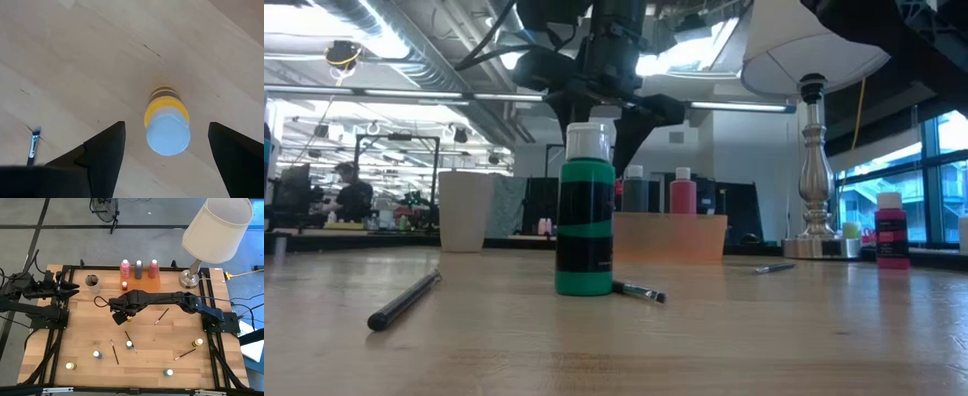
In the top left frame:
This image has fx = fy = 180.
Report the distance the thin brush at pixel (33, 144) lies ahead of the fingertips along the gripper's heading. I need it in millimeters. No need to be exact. 91 millimeters.
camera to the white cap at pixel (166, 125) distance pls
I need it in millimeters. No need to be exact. 107 millimeters.
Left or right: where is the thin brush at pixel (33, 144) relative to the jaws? Left.
